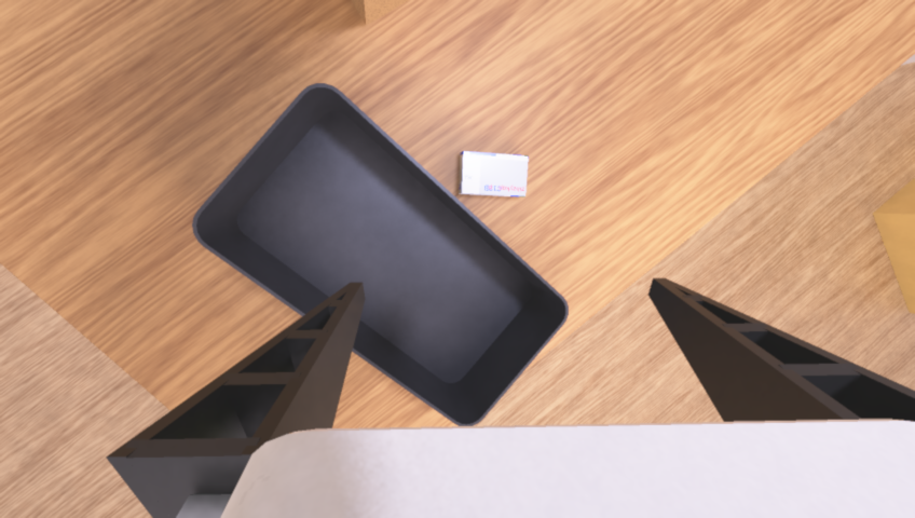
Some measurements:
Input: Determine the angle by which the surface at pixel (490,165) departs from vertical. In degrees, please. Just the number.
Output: 90
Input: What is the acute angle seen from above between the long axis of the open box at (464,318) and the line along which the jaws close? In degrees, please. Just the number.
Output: 42
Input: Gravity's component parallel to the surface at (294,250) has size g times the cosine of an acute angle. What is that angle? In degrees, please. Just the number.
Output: 90
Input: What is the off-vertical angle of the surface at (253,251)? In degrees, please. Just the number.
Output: 0
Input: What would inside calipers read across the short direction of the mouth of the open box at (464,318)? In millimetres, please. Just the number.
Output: 123
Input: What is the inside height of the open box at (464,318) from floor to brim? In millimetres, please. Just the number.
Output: 65
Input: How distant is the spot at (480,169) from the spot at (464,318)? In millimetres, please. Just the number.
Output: 134
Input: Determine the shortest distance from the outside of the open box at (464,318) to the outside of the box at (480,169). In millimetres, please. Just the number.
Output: 13
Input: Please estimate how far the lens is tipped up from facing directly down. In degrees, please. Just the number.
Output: 15
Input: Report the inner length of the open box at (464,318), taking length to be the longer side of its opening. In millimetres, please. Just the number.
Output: 238
